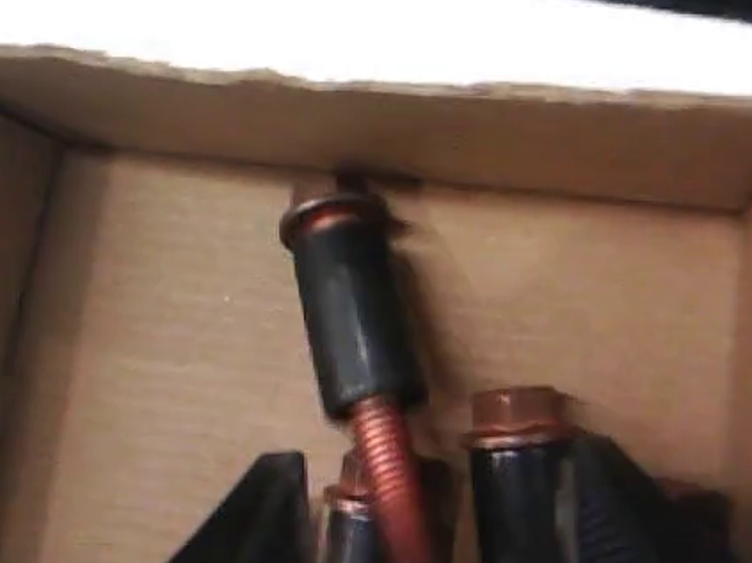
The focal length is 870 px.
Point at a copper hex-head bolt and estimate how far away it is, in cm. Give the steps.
Location: (336, 233)
Endpoints: (320, 397), (422, 371)
Apparent span = √((422 − 320)² + (397 − 371)²) = 105 px
Real span ≈ 1.7 cm
Distance from the camera = focal length × real span ÷ apparent span = 870 × 1.7 ÷ 105 = 14.1 cm
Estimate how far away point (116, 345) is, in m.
0.174
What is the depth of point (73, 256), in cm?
17.8
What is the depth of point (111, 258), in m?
0.177
